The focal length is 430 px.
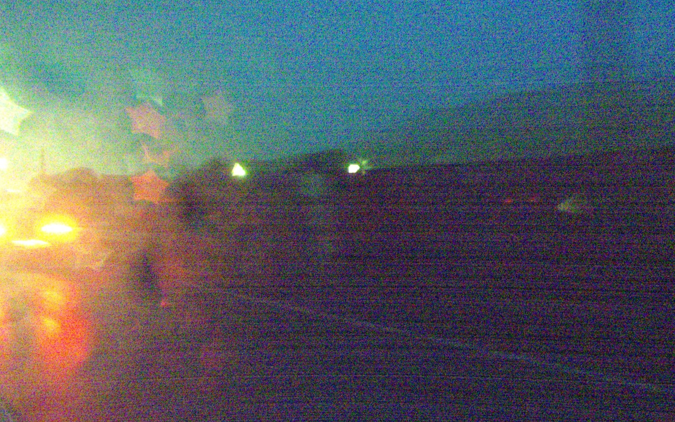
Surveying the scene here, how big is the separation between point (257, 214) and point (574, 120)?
7.22 m

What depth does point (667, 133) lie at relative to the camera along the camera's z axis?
5.13 meters

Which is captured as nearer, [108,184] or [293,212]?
[293,212]

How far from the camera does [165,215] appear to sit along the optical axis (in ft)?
46.3

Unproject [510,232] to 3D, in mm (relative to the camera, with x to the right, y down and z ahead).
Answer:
(2610, 311, 6406)

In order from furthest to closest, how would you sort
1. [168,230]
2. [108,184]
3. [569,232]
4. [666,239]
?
[108,184], [168,230], [569,232], [666,239]

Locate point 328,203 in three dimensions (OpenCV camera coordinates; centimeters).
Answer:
(-20, -16, 898)

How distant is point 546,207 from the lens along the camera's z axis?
6.07 metres

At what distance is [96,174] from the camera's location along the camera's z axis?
742 inches

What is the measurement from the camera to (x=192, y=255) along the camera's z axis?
12.1 m

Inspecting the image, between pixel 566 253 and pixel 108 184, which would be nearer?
pixel 566 253

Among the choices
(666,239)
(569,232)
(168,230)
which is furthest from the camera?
(168,230)

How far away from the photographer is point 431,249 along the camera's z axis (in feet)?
24.1

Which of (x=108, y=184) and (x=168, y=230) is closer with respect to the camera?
(x=168, y=230)

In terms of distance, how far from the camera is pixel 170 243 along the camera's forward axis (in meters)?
11.5

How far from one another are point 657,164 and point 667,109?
2.09 feet

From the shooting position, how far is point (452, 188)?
23.1 feet

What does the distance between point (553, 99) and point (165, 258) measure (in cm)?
1035

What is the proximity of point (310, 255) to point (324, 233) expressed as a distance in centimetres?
131

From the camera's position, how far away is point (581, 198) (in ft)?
18.9

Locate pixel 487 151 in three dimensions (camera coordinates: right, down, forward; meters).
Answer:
(2.35, -0.91, 6.61)

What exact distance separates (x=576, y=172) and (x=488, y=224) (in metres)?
1.46

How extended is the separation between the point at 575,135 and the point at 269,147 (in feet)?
21.6
